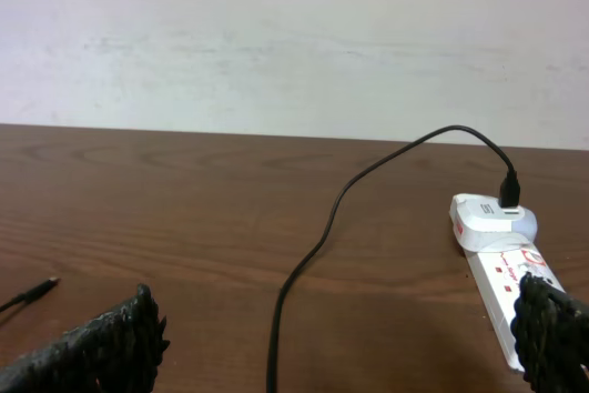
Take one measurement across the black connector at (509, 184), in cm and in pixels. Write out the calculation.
Physical size ~ 3.4 cm
Opposite edges: (509, 170), (509, 207)
Size in the image = 207 - 170 = 37 px
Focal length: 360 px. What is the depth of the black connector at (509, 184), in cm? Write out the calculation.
Distance from the camera = focal length * physical size / size in the image = 360 * 3.4 / 37 = 33.1 cm
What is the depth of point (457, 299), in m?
0.318
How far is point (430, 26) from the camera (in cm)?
52.0
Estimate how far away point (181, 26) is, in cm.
54.7
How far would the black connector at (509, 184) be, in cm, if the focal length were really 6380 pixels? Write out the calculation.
Distance from the camera = focal length * physical size / size in the image = 6380 * 3.4 / 37 = 586.3 cm
